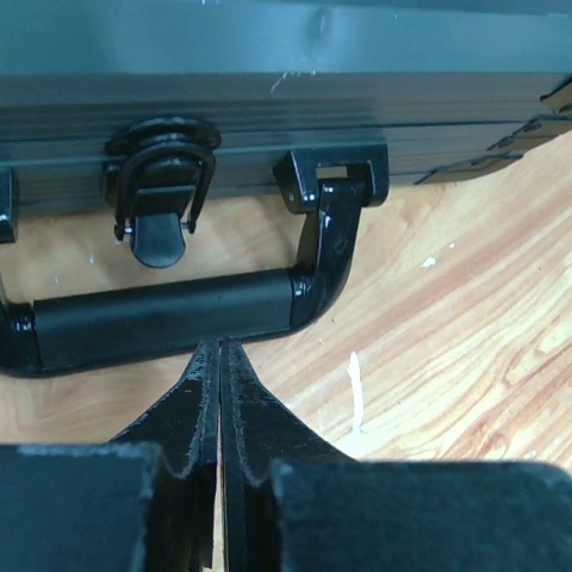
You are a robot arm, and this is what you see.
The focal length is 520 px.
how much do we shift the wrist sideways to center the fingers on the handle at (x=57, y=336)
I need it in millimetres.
Approximately 52 mm left.
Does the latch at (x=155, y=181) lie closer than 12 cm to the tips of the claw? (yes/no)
Yes
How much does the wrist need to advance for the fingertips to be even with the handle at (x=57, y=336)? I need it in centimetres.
It's 1.0 cm.
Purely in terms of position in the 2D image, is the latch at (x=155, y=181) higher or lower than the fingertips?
In the 2D image, the latch at (x=155, y=181) appears higher than the fingertips.
